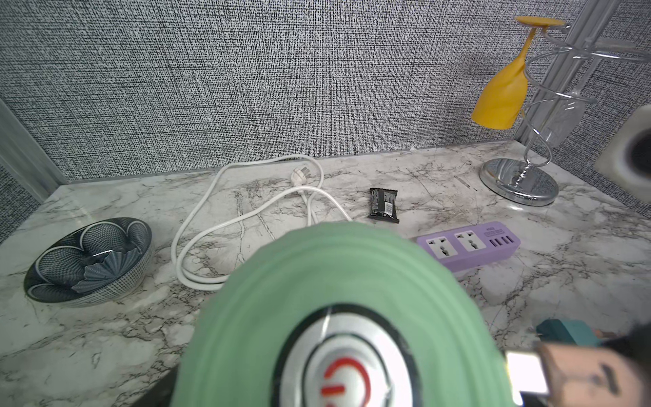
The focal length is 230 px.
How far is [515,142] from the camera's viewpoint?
25.17 inches

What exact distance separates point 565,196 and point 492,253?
0.996 feet

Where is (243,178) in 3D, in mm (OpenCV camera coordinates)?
(-186, -55, 471)

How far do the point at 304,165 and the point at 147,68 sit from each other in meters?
0.32

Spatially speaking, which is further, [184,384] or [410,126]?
[410,126]

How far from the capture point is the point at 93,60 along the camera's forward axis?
377 mm

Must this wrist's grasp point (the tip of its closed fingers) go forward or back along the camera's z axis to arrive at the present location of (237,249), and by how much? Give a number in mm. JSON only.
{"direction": "forward", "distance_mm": 249}

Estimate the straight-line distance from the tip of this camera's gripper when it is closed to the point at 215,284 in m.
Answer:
0.26

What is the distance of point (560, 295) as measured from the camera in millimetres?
311

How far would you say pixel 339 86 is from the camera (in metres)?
0.49

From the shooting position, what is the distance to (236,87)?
450 millimetres

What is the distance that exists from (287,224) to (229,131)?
10.11 inches

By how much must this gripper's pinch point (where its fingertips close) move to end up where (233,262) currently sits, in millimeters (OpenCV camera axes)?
(-143, 23, 231)

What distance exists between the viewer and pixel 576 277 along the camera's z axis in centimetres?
33.3

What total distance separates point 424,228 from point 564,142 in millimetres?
525

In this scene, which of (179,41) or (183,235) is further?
(179,41)

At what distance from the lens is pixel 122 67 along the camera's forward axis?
15.37 inches

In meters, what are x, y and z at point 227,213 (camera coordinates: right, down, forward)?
(-0.185, 0.010, 0.399)

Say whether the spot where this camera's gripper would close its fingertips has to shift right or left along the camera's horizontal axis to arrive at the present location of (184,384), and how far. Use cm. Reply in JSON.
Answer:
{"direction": "left", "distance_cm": 3.5}

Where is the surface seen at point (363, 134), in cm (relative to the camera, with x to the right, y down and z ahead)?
(7.6, -17.0, 56.9)

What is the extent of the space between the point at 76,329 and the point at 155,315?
0.08 m

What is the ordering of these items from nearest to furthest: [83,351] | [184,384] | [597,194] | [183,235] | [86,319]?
[184,384] < [83,351] < [86,319] < [183,235] < [597,194]

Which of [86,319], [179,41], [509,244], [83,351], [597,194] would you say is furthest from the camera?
[597,194]

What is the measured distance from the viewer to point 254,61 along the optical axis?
432 mm

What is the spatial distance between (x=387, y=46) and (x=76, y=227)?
24.80 inches

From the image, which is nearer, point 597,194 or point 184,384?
point 184,384

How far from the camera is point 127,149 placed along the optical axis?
0.46 metres
